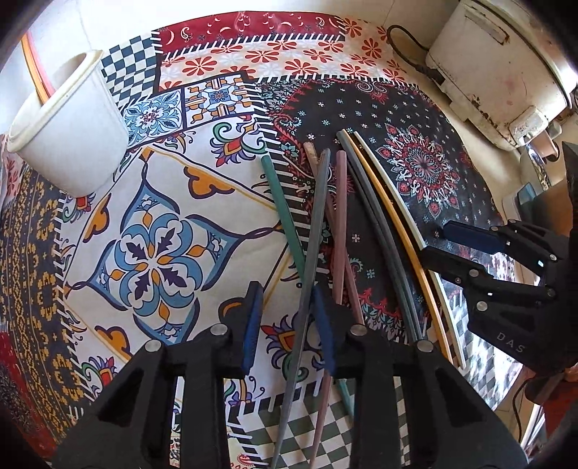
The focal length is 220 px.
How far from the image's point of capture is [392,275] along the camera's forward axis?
0.141 metres

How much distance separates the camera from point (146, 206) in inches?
5.19

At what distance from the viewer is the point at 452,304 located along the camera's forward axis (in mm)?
144

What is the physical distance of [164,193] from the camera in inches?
5.38

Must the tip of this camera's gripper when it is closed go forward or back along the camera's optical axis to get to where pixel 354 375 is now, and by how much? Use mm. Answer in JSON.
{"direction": "back", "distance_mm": 70}

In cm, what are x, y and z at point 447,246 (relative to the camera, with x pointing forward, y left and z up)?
(15.9, -13.9, -1.2)

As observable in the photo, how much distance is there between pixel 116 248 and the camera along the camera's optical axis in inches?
4.70

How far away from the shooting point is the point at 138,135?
0.148 meters

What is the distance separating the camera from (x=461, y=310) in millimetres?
143

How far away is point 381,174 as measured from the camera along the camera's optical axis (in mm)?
163

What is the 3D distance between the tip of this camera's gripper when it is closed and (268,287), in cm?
1.2

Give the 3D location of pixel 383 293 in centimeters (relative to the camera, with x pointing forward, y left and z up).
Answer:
(13.9, -6.4, -4.2)

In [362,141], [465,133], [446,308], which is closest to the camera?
[446,308]

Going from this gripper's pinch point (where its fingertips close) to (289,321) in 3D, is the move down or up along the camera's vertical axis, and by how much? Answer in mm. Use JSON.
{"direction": "down", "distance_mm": 18}

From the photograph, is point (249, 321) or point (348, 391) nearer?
point (249, 321)

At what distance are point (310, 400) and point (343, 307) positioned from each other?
76mm

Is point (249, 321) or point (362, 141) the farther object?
point (362, 141)

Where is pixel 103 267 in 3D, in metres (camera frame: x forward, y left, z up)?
(0.114, 0.130, -0.024)

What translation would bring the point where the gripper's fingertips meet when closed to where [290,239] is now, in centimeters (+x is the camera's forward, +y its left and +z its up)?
(0.9, -0.1, 3.1)

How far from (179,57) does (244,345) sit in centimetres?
30.3

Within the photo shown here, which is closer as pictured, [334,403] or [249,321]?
[249,321]

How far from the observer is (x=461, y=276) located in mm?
112

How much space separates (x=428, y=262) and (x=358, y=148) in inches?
4.25

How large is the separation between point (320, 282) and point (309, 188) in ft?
0.216

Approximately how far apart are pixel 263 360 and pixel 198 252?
3.04 inches

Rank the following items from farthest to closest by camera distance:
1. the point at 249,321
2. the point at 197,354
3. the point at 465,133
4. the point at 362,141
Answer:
1. the point at 465,133
2. the point at 362,141
3. the point at 249,321
4. the point at 197,354

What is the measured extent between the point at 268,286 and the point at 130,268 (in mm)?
94
